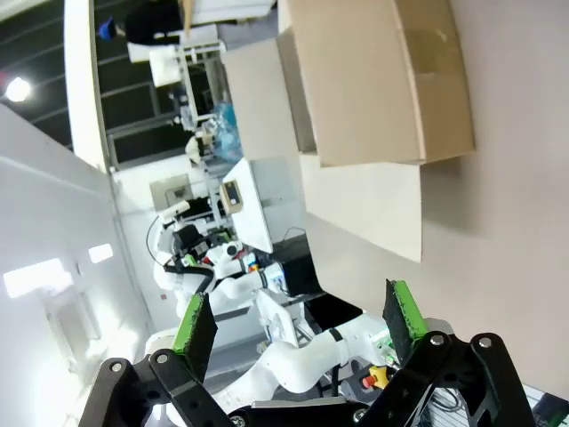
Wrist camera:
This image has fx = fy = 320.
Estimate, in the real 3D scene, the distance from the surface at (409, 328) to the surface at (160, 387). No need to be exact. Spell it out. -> Ninety millimetres
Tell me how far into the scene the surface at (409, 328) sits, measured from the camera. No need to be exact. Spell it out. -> One hundred eight millimetres
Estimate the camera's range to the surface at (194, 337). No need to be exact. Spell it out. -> One hundred fifteen millimetres
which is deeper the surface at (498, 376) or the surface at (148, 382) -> The surface at (148, 382)
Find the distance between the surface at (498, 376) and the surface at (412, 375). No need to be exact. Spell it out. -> Twenty-eight millimetres
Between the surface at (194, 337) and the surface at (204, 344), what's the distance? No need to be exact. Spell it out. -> Eleven millimetres
